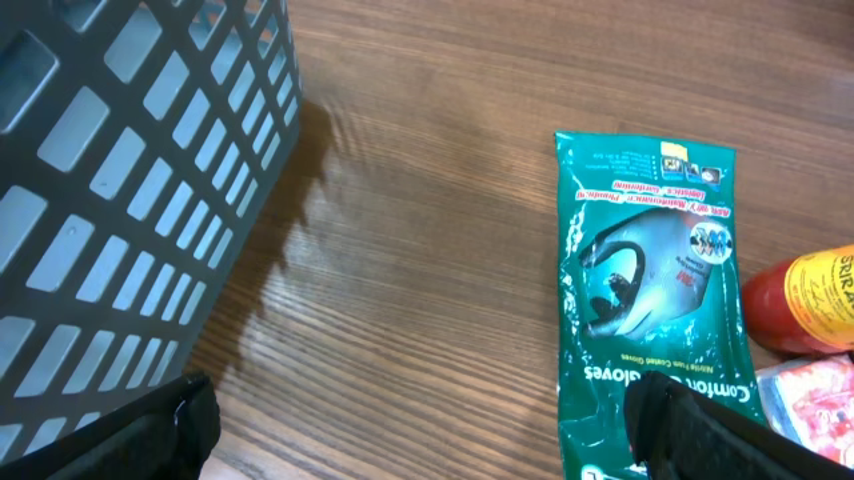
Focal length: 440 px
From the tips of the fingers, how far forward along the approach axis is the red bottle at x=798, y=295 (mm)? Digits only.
150

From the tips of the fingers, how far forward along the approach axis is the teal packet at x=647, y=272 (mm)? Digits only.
191

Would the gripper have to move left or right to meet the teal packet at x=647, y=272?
right

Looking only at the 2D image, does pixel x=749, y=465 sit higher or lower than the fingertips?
lower

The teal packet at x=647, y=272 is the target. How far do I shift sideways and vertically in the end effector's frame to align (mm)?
right by 154, then down by 80

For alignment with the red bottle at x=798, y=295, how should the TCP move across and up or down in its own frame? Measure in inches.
right by 8.9, then down by 2.8

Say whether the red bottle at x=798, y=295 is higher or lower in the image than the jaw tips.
higher

